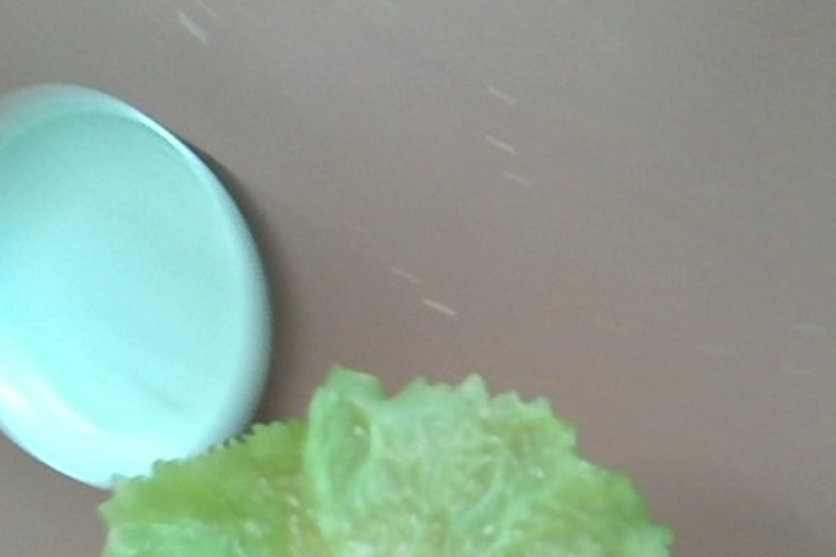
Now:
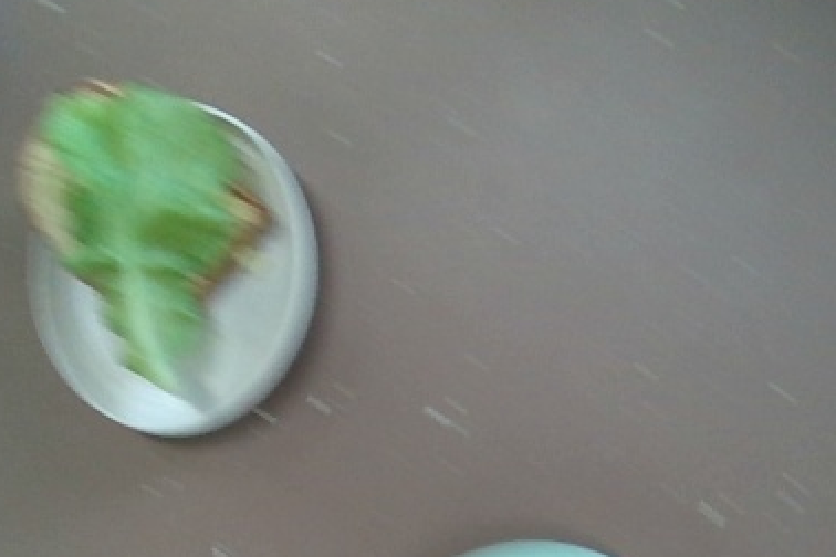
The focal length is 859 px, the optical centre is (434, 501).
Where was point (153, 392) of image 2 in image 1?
out of view
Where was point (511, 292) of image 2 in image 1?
out of view
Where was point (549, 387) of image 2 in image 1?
out of view
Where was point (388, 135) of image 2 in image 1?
out of view
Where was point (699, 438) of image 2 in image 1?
out of view
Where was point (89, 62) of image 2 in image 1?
out of view
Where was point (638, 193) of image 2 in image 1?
out of view
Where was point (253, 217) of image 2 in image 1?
out of view
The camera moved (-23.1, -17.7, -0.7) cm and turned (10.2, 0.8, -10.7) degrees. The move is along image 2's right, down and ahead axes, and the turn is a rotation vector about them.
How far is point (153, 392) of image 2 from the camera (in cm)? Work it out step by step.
In image 1: out of view, so can't triangulate
Depth ~ 55.3 cm
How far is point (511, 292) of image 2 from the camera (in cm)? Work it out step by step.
In image 1: out of view, so can't triangulate
Depth ~ 47.8 cm
